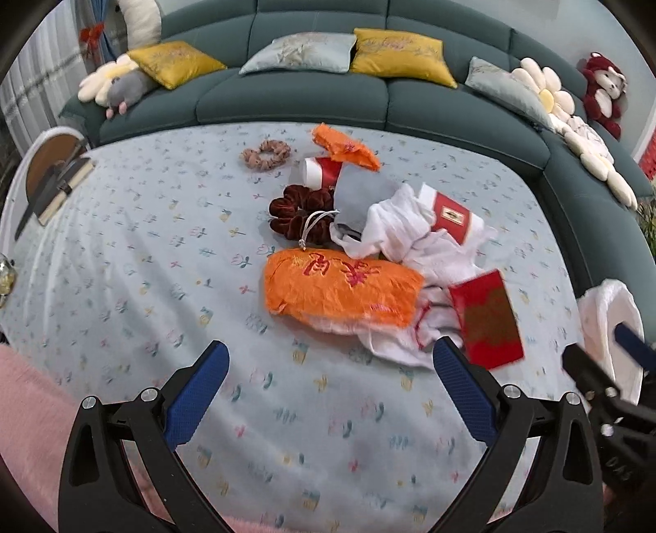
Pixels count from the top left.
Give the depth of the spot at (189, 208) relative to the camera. about 30.2 centimeters
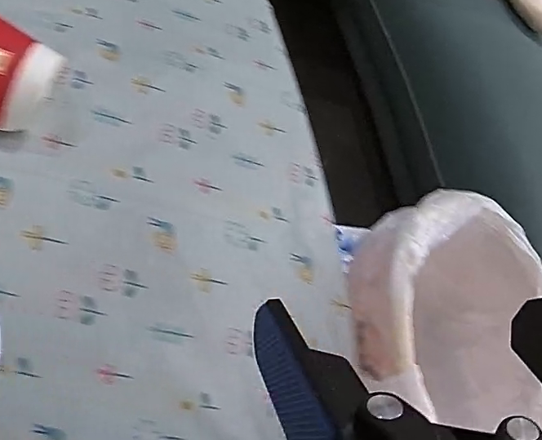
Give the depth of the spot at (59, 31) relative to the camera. about 30.7 centimeters
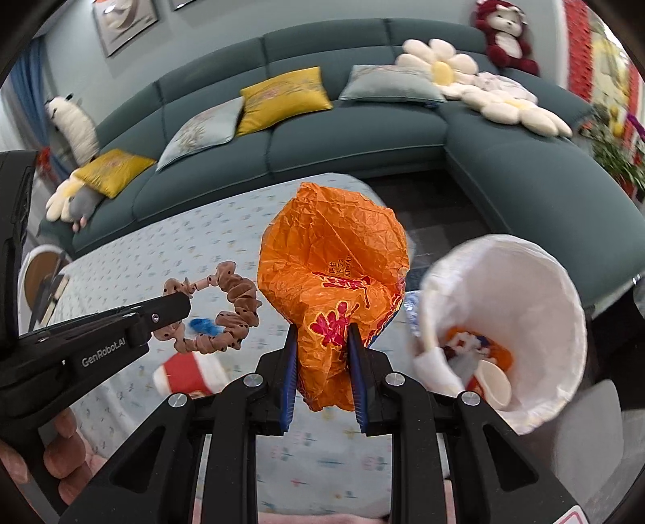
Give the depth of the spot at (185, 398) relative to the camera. about 6.3 centimeters
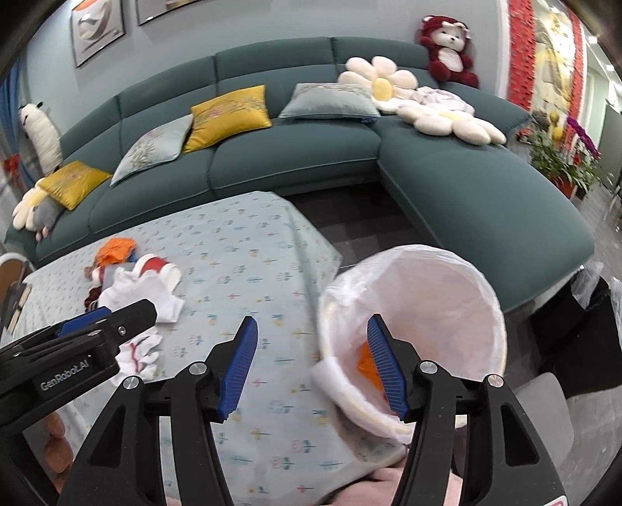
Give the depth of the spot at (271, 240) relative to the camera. about 41.1 centimeters
